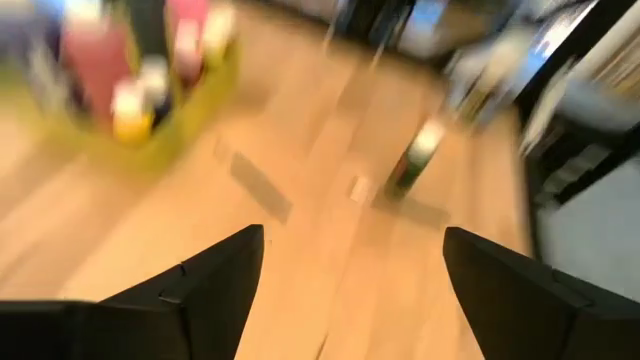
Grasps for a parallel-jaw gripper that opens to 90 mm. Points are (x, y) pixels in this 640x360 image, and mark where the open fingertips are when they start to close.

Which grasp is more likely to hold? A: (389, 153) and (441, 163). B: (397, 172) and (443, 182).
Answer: A

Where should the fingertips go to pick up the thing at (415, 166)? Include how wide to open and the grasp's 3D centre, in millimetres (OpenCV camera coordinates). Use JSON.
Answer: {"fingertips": [[399, 144], [436, 166]], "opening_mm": 53, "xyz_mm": [119, -35, 406]}

